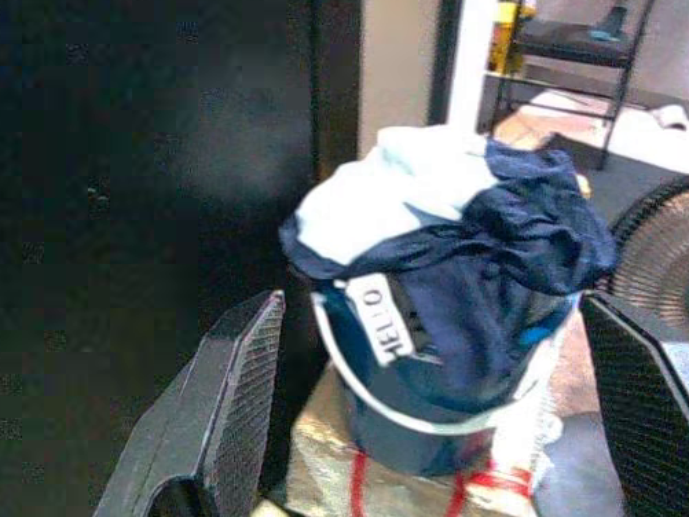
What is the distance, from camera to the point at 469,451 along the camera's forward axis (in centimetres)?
69.2

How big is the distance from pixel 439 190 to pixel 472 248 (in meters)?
0.070

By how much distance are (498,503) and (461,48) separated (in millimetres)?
1067

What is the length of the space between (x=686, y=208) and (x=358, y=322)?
417mm

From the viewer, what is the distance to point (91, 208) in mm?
479

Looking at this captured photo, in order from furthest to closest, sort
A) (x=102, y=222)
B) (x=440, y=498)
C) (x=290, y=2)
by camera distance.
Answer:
(x=440, y=498) > (x=290, y=2) > (x=102, y=222)

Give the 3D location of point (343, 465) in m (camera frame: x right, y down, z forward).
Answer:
(-0.001, 0.277, 0.758)

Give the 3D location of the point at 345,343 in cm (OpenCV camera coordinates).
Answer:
(0.2, 8.4, 56.1)

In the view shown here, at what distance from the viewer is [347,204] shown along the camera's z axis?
0.576 m

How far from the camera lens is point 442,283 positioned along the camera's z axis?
0.521 meters

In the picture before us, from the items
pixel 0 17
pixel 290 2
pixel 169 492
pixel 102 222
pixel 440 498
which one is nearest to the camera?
pixel 169 492

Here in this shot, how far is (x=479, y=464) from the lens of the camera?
72.5cm

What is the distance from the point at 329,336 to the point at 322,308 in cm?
2.9

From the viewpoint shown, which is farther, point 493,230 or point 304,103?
point 304,103

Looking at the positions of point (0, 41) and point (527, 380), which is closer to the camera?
point (0, 41)

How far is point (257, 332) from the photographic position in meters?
0.094

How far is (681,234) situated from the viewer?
0.632 meters

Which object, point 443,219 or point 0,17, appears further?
point 443,219

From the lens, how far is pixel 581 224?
0.503 meters

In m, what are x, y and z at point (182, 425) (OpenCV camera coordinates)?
(-0.022, 0.022, 0.077)

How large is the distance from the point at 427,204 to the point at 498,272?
0.097m

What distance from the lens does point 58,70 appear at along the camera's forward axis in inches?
16.21

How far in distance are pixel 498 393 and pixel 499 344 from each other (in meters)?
0.122
